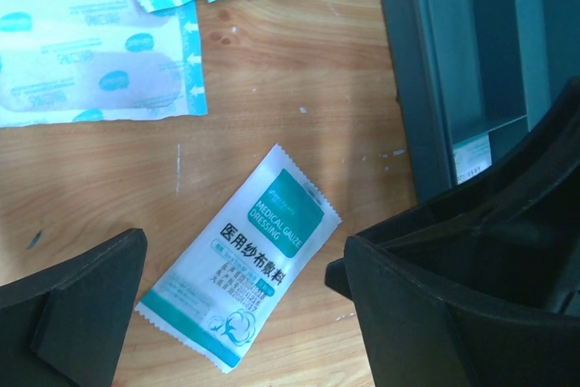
Operator: Longest visible extent of the gauze sachet at pixel <211, 301>, in mm? Digits only.
Robot: 101
Operator: At what distance from the camera does the gauze sachet at pixel <211, 301> appear, in mm? Digits only.
Robot: 167
